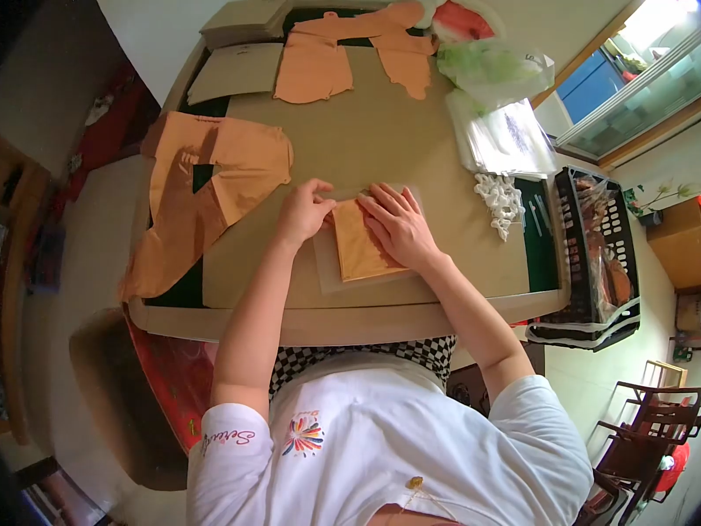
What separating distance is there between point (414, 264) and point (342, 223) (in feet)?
0.411

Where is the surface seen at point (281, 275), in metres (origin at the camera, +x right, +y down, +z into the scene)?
(-0.085, 0.015, 0.327)

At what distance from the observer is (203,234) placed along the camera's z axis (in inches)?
15.93

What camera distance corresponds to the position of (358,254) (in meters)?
0.413

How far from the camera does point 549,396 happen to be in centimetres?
23.2

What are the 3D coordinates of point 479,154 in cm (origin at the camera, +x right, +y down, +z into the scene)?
(25.5, -21.9, 46.3)

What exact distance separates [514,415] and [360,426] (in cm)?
18.4

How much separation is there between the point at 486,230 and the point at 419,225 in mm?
155

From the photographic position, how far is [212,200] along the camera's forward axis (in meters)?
0.411

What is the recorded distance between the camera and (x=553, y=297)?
0.449m

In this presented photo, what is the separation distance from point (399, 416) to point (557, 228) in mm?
521

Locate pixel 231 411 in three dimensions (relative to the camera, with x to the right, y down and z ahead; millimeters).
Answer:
(-133, 163, 244)

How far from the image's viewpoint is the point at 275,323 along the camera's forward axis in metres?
0.336

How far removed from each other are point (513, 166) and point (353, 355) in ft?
1.694

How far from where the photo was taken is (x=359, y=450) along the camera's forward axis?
0.764 feet

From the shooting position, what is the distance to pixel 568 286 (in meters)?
0.458

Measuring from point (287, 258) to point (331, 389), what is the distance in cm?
18.8

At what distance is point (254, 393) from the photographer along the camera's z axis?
0.295m
